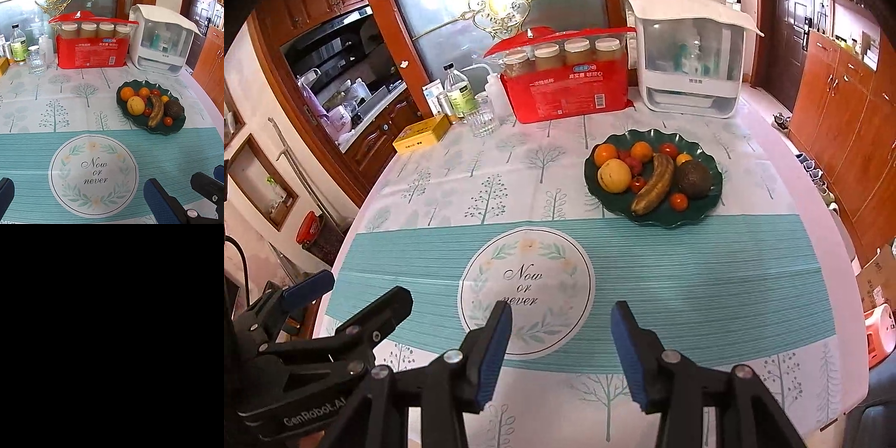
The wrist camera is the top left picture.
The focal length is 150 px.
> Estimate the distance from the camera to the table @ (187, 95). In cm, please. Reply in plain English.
Roughly 61.9 cm.
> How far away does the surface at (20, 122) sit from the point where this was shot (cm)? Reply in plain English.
I'd say 37.7 cm.
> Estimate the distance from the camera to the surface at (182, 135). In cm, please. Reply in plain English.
45.1 cm, roughly.
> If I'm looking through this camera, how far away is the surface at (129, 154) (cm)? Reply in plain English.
Around 37.0 cm.
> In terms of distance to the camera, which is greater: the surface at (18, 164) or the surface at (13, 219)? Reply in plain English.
I'd go with the surface at (18, 164).
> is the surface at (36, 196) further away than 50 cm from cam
no
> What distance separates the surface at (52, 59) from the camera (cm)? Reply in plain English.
It's 63.2 cm away.
